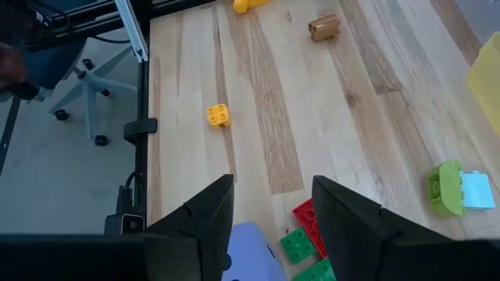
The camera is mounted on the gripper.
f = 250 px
the red brick at [306, 218] left-right offset relative to the gripper - right by 5.7 cm
the red brick at [306, 218] forward offset from the gripper tips along the gripper's axis - 15.8 cm
Fingers up or down in cam image for the red brick at [306, 218] - down
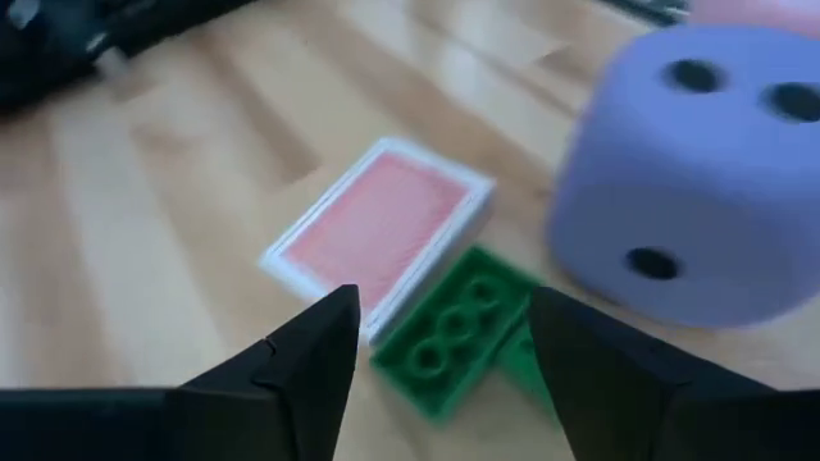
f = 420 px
the green brick at [456, 336] left-right offset relative to the gripper - right by 0.6 cm
the pink-backed card at [383, 231] forward offset from the gripper tips along the gripper's axis - 7.7 cm
Fingers up or down in cam image for the green brick at [456, 336] - down
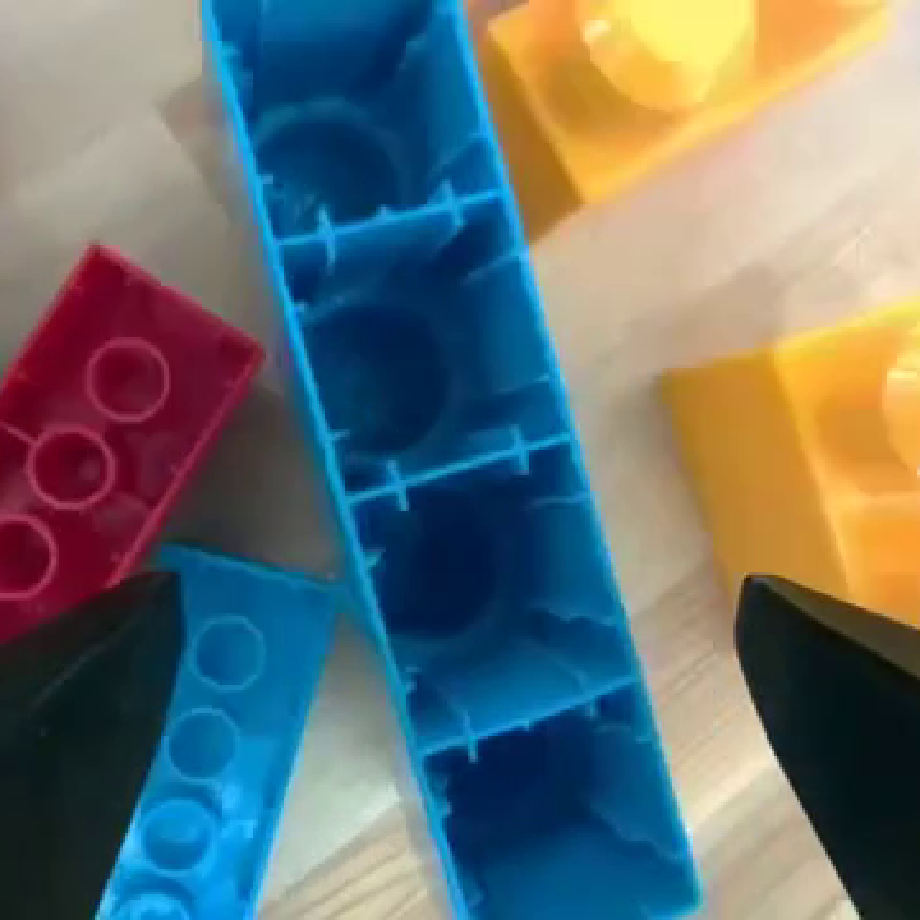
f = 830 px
the red brick left-right offset relative to the gripper - left by 6.1 cm
the red brick forward offset from the gripper tips along the gripper's axis - 2.7 cm
Fingers up or down in cam image for the red brick - up
